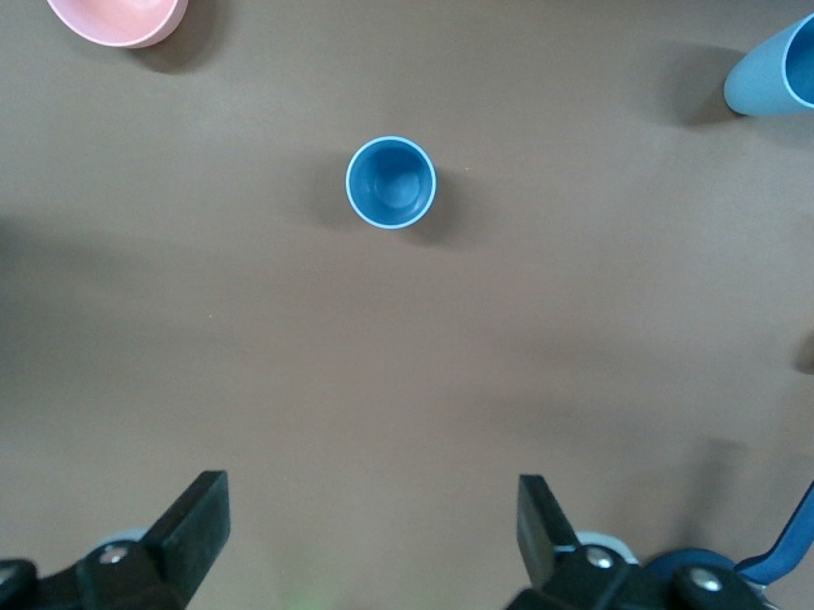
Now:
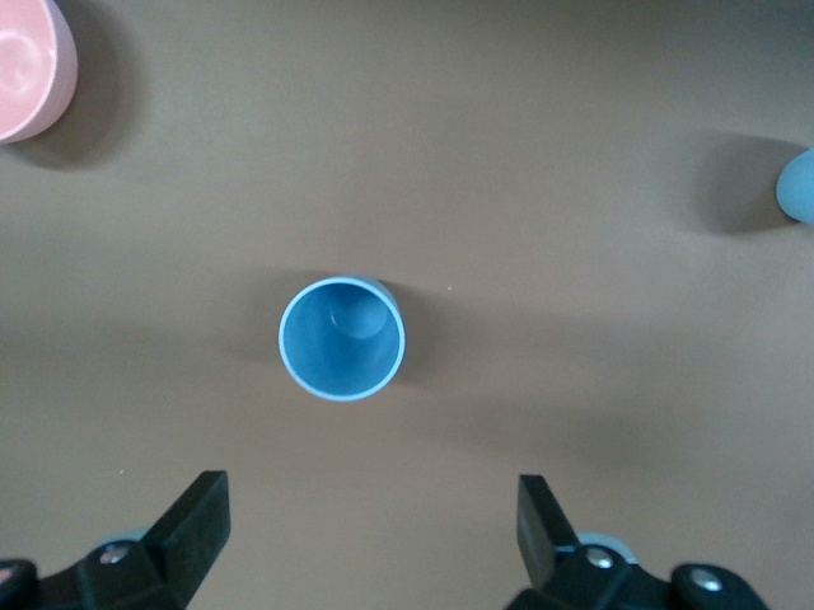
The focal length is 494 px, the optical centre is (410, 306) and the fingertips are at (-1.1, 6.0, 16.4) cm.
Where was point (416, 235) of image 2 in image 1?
[443, 125]
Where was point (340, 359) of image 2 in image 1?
[384, 212]
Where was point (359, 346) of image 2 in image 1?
[397, 210]
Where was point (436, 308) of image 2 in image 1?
[457, 184]
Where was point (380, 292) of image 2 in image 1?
[421, 149]
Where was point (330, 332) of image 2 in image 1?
[375, 197]
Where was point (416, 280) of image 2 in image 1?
[442, 160]
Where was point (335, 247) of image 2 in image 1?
[382, 131]
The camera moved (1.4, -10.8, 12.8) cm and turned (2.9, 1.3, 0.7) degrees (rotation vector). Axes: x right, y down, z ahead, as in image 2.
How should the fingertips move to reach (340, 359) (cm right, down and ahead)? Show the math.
Same point in image 1: (384, 212)
Lens distortion: small
Corrected for the turn = (384, 212) rotated by (-2.9, -1.3, -0.7) degrees = (372, 238)
Parallax in y = 238 - 359 = -121 px
Pixels from centre = 238 - 306 = -68 px
Depth = (focal length * move down - pixels from centre * move ahead) / parallax = (494 * (-10.8) - (-68) * 12.8) / (-121) = (-5335.2 - (-870.4)) / (-121) = -4464.8 / (-121) = 36.9 cm
Right of the camera = (x - centre x) * depth / focal length = (340 - 410) * 36.9 / 494 = -5.2 cm
Down from the camera = (y - centre y) * depth / focal length = (359 - 306) * 36.9 / 494 = 4.0 cm
From the fingertips = (right, down, depth) - fingertips = (-5.2, 4.0, 36.9) - (-1.1, 6.0, 16.4) = (-4.1, -2.0, 20.5) cm
Is that point where the fingertips would close? no
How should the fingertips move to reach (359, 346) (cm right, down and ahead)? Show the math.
Same point in image 1: (397, 210)
Lens distortion: small
Corrected for the turn = (397, 210) rotated by (-2.9, -1.3, -0.7) degrees = (385, 236)
Parallax in y = 236 - 346 = -110 px
Pixels from centre = 236 - 306 = -70 px
Depth = (focal length * move down - pixels from centre * move ahead) / parallax = (494 * (-10.8) - (-70) * 12.8) / (-110) = (-5335.2 - (-896)) / (-110) = -4439.2 / (-110) = 40.4 cm
Right of the camera = (x - centre x) * depth / focal length = (359 - 410) * 40.4 / 494 = -4.2 cm
Down from the camera = (y - centre y) * depth / focal length = (346 - 306) * 40.4 / 494 = 3.3 cm
From the fingertips = (right, down, depth) - fingertips = (-4.2, 3.3, 40.4) - (-1.1, 6.0, 16.4) = (-3.1, -2.7, 24.0) cm
Is that point where the fingertips would close? no
